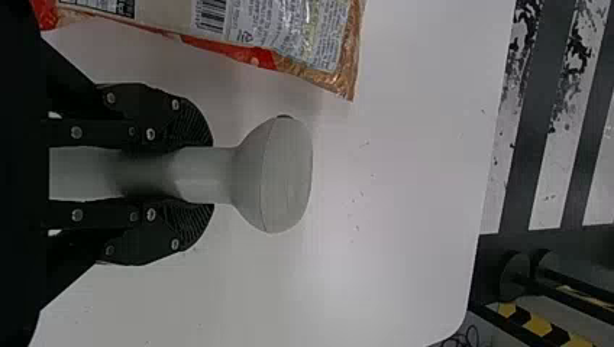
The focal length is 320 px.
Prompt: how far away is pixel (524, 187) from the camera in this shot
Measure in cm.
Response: 186.2

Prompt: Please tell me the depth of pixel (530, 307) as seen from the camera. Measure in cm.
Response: 188.6

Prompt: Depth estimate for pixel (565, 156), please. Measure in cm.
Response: 203.5

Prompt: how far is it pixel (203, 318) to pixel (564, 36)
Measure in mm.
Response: 2361

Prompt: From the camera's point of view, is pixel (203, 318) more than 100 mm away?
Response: Yes.

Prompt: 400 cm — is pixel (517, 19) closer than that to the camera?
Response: Yes.

